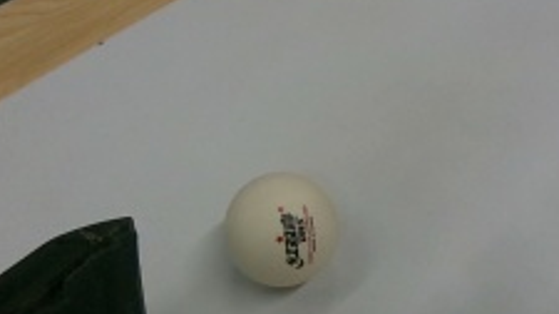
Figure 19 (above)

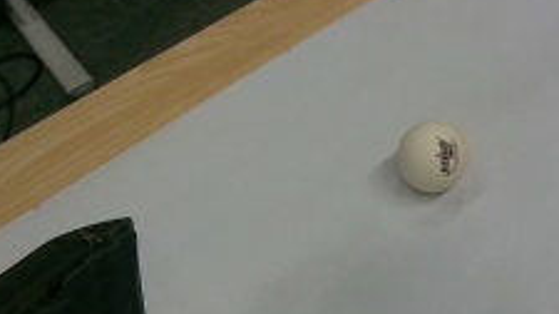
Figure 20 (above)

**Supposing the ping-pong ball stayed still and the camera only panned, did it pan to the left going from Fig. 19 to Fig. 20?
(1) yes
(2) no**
(1) yes

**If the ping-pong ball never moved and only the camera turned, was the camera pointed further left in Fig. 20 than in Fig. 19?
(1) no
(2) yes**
(2) yes

